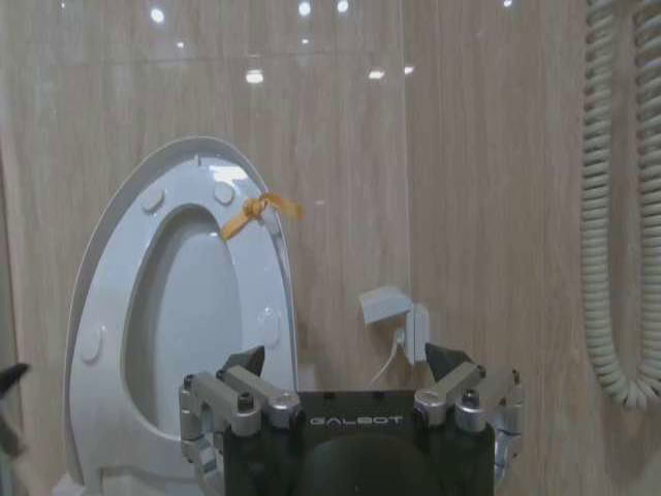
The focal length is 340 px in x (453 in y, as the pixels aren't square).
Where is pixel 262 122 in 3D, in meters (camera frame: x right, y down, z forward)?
(-0.193, -0.264, 0.901)

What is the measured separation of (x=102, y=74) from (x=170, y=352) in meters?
0.634

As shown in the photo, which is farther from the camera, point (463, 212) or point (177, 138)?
point (177, 138)

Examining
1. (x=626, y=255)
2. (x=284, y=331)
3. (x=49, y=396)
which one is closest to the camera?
(x=626, y=255)

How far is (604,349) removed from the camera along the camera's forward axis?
0.980 feet

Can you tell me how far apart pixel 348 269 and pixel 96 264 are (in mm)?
573

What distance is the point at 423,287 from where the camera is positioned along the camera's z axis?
0.811 meters

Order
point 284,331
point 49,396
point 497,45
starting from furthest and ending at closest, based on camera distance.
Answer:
point 49,396, point 284,331, point 497,45

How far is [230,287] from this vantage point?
62.9cm

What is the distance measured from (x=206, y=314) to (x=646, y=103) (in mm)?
629

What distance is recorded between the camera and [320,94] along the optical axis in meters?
0.906

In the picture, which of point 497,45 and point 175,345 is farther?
point 175,345

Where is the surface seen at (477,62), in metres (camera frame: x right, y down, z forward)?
(0.224, -0.223, 0.519)

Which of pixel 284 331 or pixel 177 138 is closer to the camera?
pixel 284 331

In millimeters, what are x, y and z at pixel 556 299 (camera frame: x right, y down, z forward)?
(243, 38, 362)

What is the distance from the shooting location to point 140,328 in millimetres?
598

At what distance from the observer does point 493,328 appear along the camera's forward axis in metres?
0.495

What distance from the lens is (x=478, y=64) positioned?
51.6 cm

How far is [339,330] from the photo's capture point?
36.26 inches

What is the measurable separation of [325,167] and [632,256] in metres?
0.721

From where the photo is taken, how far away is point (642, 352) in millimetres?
239

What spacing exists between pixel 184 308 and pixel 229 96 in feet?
1.555

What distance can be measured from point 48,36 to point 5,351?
2.044 feet
